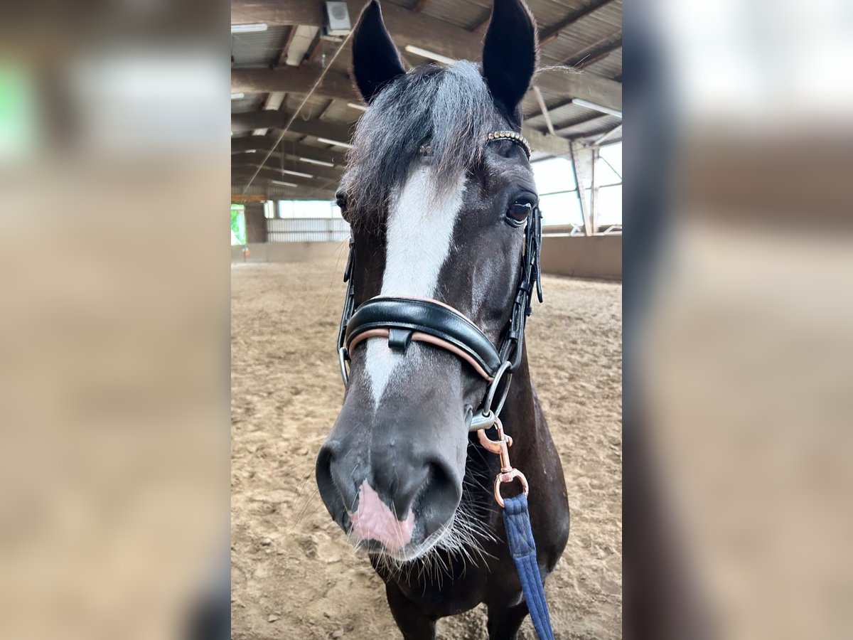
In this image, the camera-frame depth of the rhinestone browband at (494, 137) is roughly 82 cm.
